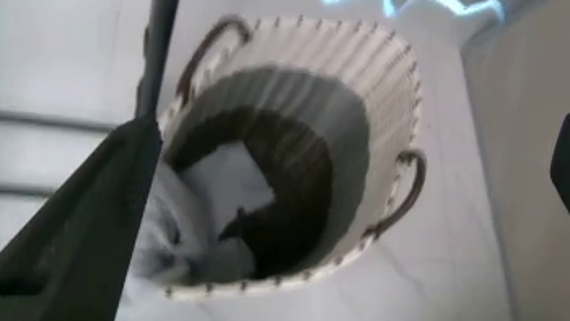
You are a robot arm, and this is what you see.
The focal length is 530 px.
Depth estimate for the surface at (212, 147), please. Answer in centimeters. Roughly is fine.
Roughly 111 centimeters.
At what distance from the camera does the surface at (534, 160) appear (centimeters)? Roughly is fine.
122 centimeters, roughly.
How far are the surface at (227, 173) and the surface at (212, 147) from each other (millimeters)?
I'd say 62 millimeters.
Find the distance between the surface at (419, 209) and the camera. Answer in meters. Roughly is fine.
The surface at (419, 209) sits about 1.25 meters away.
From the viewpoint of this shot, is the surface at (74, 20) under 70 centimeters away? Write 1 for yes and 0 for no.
0
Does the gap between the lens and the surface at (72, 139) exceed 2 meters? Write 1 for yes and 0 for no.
0
